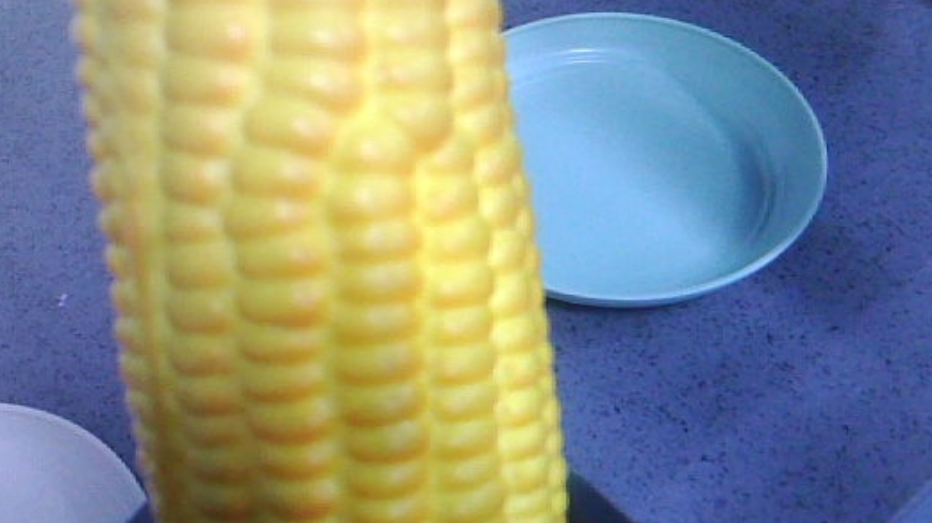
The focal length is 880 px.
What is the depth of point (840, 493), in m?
0.348
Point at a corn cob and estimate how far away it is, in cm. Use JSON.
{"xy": [309, 184], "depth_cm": 7.8}
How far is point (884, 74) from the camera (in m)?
0.479
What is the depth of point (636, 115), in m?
0.465
